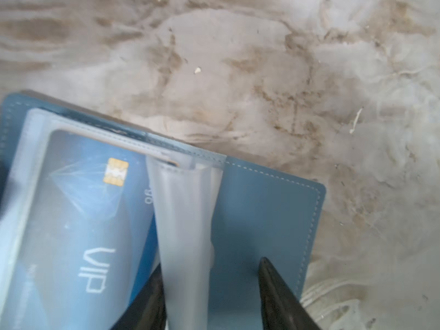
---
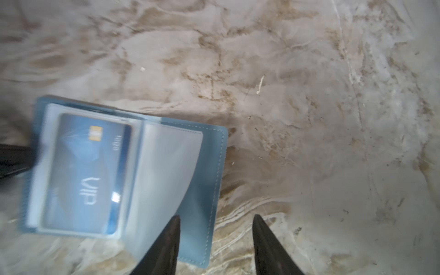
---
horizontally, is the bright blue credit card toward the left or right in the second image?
left
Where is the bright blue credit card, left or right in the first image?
left
